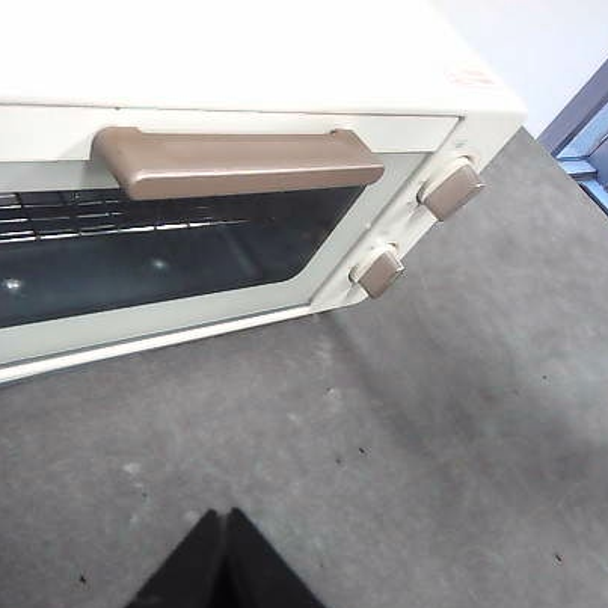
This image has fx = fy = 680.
### how far sideways is the cream-white Toshiba oven located at (11, 189) from the tool tip
Report lengths in centimetres.
7.9 left

### What forward distance along the gripper's axis separates the fingertips from the cream-white Toshiba oven located at (11, 189) (centimetres)? Leave out the unit.
15.1

### vertical offset, wrist-cam image, gripper line to the cream-white Toshiba oven located at (11, 189)
Report lengths in centimetres.
4.3 up

